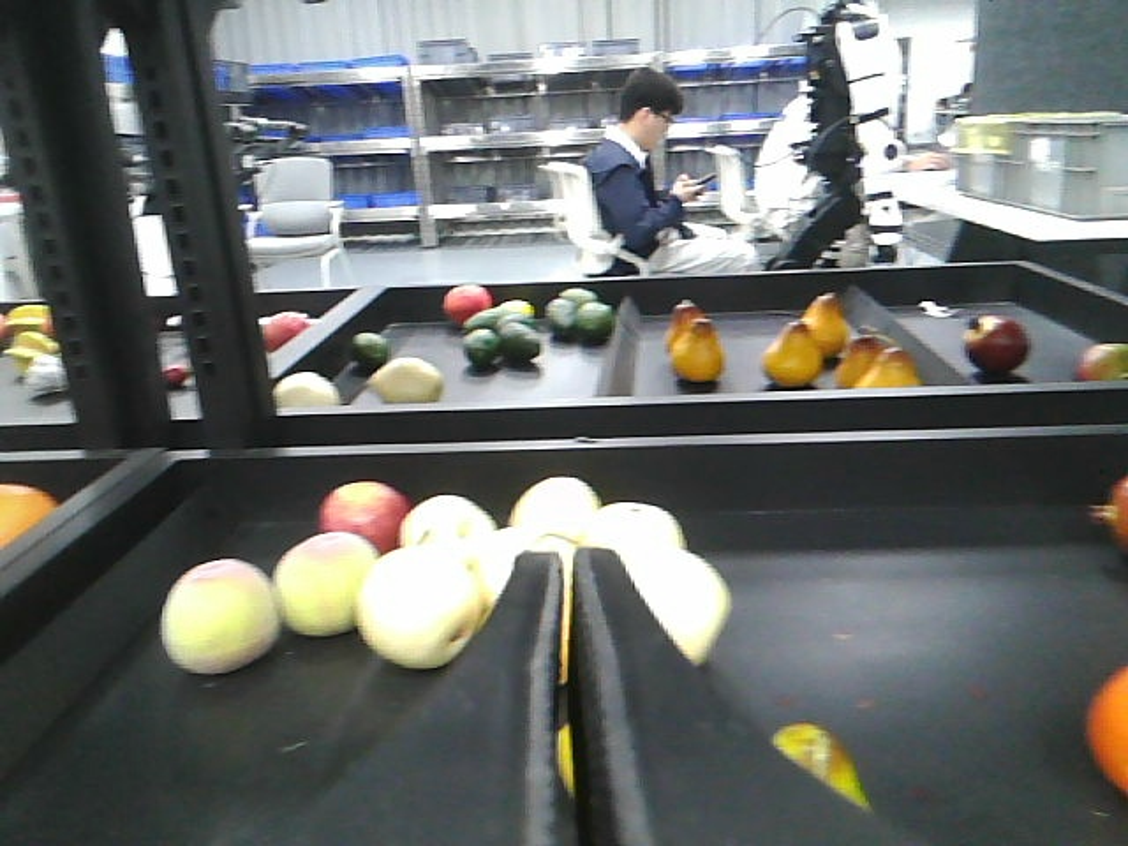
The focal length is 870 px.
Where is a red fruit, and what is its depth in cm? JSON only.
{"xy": [464, 300], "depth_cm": 153.7}
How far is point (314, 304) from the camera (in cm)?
163.8
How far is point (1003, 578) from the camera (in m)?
0.693
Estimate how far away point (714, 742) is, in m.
0.073
